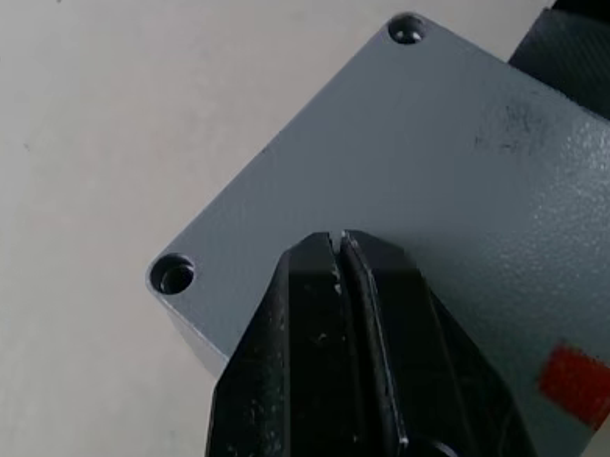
In this picture, how far from the camera is the spot at x=81, y=138?
Approx. 19.0cm.
Give me the depth of the lid at x=467, y=208.
Approx. 11.1cm.
What's the front-to-back distance from the spot at x=183, y=373 to the spot at x=60, y=119, relative to the camera?
Approx. 3.8cm.
Which one is farther, camera-wise: the spot at x=144, y=148 or the spot at x=125, y=351?
The spot at x=144, y=148.
What depth does the camera see the spot at x=428, y=378 at?
Approx. 6.5cm.
Given 8cm, is the spot at x=344, y=170 nearer the camera than that?
No.
What distance separates the spot at x=183, y=373 from the lid at x=467, y=208?
Approx. 8.4cm.
